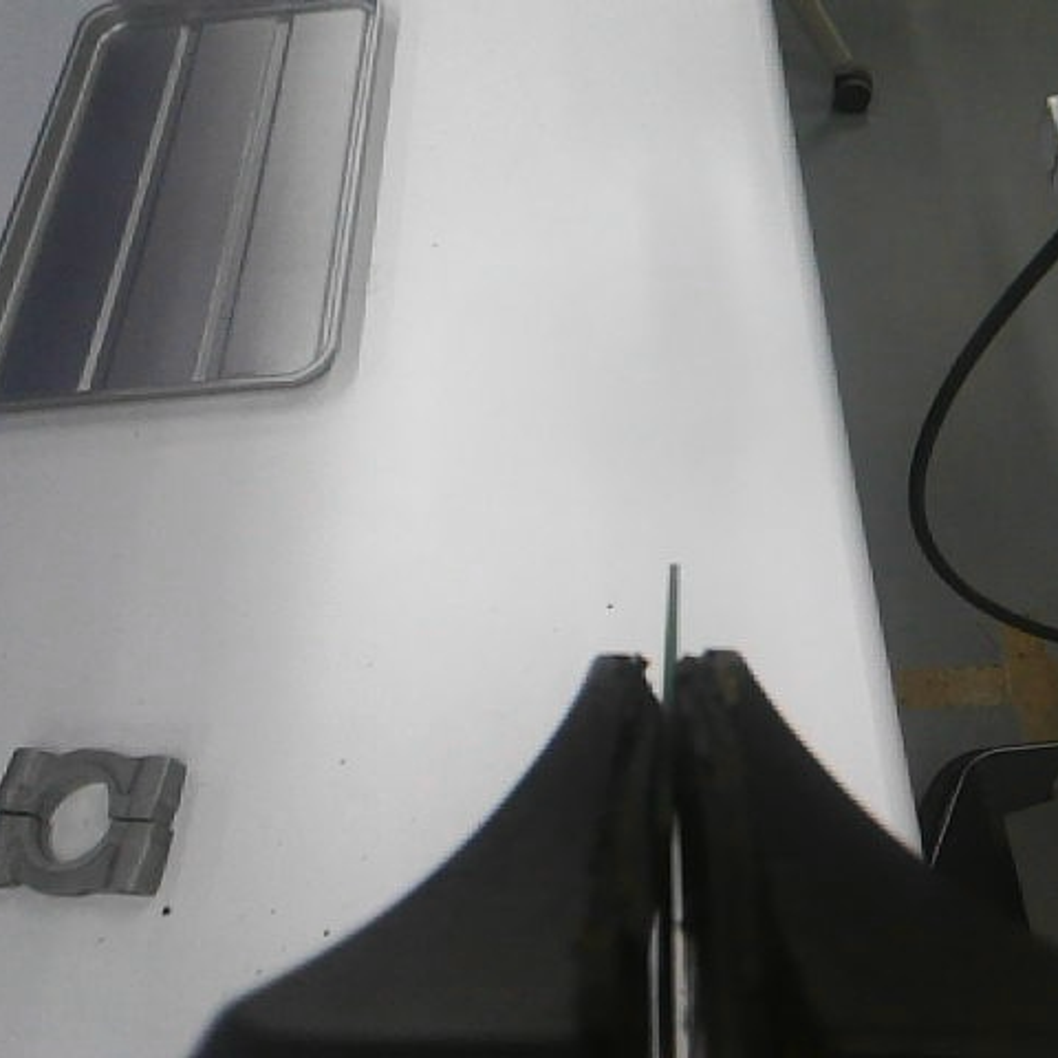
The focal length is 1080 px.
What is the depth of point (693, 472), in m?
0.371
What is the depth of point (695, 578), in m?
0.349
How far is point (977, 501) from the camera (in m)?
1.216
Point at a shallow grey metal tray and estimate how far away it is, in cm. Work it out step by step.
Location: (170, 258)
Endpoints: (24, 184), (354, 224)
Size in the image = √((354 - 24)² + (224 - 184)²) = 332 px
Physical size ≈ 14.8 cm
Depth = focal length · physical size / size in the image = 1080 · 14.8 / 332 = 48.1 cm
